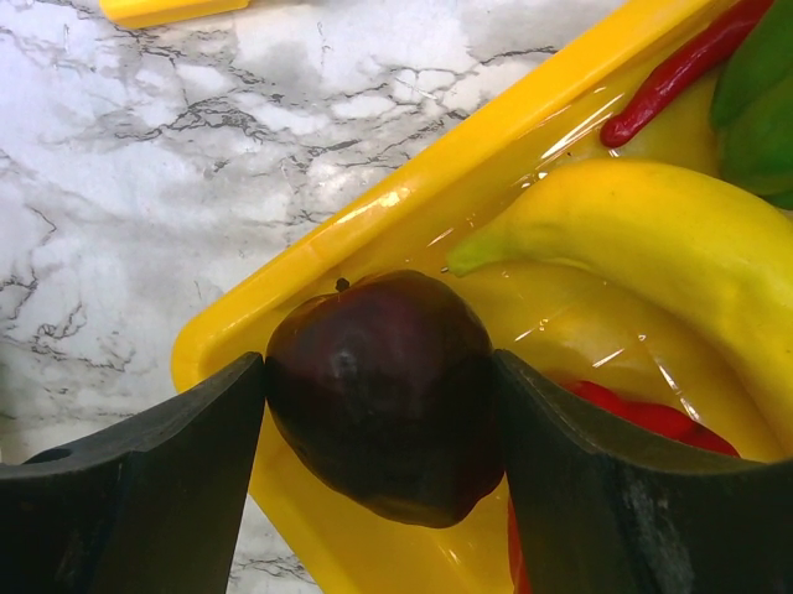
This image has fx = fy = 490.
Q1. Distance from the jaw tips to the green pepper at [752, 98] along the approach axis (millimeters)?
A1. about 48 mm

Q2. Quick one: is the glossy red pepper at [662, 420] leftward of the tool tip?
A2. no

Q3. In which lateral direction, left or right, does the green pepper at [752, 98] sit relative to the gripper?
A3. right

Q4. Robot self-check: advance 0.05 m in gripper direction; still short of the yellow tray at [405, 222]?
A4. no

